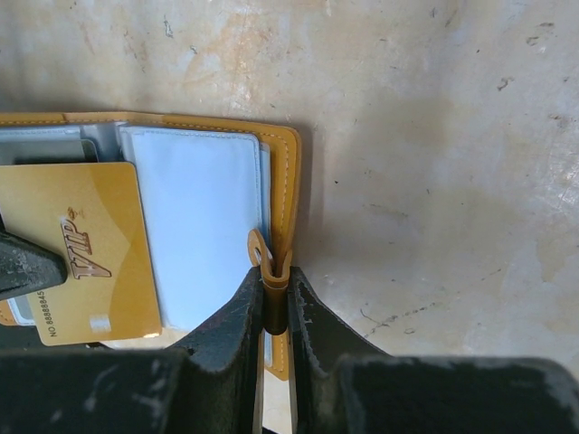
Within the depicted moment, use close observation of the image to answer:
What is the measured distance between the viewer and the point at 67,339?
17.5 cm

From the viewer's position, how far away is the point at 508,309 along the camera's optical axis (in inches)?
5.02

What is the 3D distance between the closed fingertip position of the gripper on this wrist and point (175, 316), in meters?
0.059

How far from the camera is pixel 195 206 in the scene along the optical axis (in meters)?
0.150

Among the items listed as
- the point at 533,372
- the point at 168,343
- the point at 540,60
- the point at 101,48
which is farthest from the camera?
the point at 168,343

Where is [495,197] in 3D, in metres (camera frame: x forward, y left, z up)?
(0.116, -0.061, 0.006)

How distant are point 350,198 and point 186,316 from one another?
9.2 cm

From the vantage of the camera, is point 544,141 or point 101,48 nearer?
point 544,141

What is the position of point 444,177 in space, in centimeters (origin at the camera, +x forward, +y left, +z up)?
(12.0, -4.7, 1.2)

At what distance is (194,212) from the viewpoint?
0.151 m

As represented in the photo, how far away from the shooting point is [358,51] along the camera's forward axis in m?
0.115

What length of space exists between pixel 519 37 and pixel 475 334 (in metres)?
0.094

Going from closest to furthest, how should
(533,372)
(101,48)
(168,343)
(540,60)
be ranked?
1. (533,372)
2. (540,60)
3. (101,48)
4. (168,343)

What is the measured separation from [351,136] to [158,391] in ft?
0.351

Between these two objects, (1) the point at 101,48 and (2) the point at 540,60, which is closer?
(2) the point at 540,60

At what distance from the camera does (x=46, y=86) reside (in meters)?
0.168

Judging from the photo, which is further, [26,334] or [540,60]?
[26,334]

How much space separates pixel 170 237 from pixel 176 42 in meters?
0.074

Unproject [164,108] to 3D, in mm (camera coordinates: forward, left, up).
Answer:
(149, 48, 42)

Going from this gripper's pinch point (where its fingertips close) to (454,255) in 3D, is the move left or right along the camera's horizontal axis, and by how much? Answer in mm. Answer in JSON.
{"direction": "right", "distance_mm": 58}

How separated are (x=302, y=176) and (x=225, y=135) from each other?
0.099 feet

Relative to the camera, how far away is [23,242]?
0.154 meters

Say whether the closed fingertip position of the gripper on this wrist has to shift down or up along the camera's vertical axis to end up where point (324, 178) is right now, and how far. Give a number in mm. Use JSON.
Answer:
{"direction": "up", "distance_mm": 35}

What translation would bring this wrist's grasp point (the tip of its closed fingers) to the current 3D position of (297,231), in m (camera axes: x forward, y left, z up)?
(-0.001, -0.007, 0.016)

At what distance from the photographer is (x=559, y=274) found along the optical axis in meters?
0.117

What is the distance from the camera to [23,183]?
0.486 ft

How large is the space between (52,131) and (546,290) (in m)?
0.180
